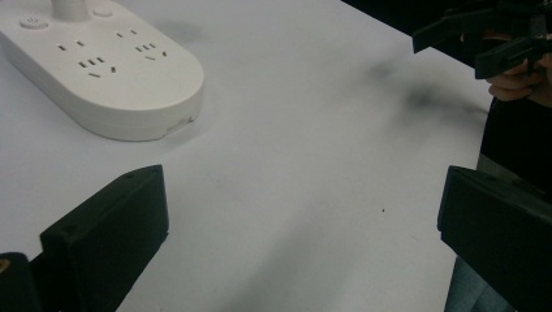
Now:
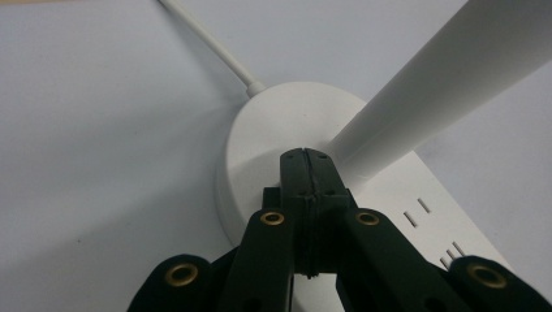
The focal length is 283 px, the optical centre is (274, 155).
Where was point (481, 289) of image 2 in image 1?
on the gripper
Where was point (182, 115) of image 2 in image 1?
out of view
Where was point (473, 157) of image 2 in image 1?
[228, 43]
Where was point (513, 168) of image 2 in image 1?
[263, 47]
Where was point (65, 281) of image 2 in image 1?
out of view
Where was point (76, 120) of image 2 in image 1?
out of view
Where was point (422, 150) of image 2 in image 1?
[184, 39]
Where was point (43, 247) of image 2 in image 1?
out of view
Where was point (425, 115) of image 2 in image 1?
out of view
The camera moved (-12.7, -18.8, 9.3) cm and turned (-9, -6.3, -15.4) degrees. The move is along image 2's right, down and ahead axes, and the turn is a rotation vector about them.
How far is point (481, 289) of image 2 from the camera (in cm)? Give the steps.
Match in image 1: it moves with the camera, so can't triangulate
Depth by eye: about 5.1 cm
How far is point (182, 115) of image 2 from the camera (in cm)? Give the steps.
Match in image 1: out of view, so can't triangulate
Depth by eye: about 14.6 cm
